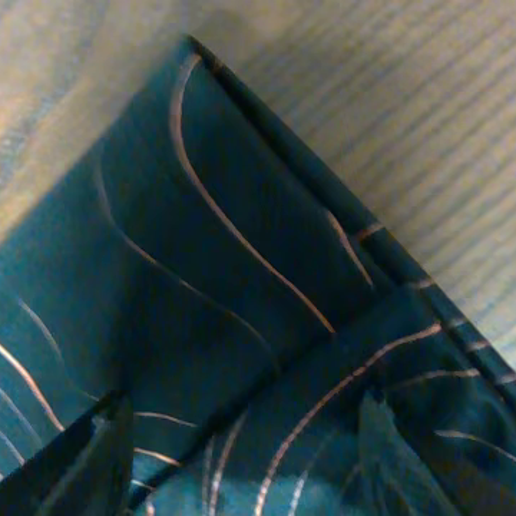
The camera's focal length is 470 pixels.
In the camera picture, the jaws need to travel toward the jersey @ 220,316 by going up.
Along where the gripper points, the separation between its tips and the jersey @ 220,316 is 16 millimetres.
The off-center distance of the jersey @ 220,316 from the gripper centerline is 5 millimetres left.
